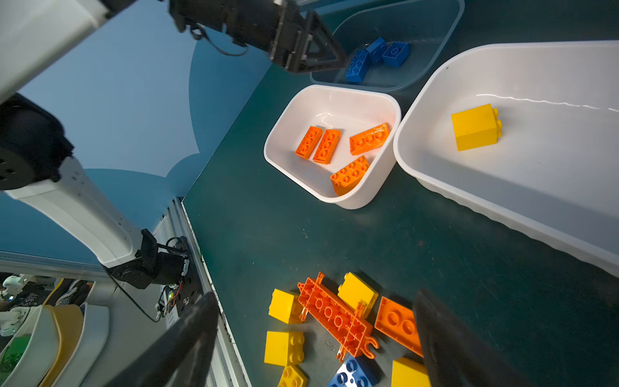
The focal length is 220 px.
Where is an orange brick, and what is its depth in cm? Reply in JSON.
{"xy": [332, 136], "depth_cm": 40.0}
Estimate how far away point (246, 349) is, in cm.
33.8
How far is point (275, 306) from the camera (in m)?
0.305
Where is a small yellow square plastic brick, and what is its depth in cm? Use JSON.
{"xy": [478, 126], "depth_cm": 24.6}
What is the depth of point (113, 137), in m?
0.603
